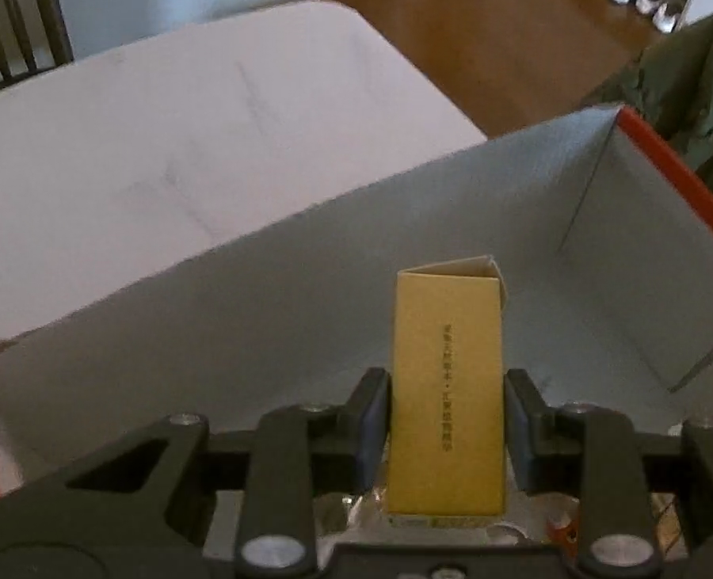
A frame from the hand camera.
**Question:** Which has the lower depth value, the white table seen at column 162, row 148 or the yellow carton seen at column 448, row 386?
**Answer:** Between the yellow carton seen at column 448, row 386 and the white table seen at column 162, row 148, the nearer to the camera turns out to be the yellow carton.

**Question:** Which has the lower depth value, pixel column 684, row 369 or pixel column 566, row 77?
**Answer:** Between pixel column 566, row 77 and pixel column 684, row 369, the nearer to the camera turns out to be pixel column 684, row 369.

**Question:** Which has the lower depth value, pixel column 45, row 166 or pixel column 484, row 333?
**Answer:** Between pixel column 484, row 333 and pixel column 45, row 166, the nearer to the camera turns out to be pixel column 484, row 333.

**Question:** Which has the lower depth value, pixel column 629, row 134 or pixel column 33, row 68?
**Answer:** Between pixel column 33, row 68 and pixel column 629, row 134, the nearer to the camera turns out to be pixel column 629, row 134.

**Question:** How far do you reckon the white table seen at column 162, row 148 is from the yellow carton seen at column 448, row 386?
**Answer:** The white table seen at column 162, row 148 and the yellow carton seen at column 448, row 386 are 27.3 cm apart.

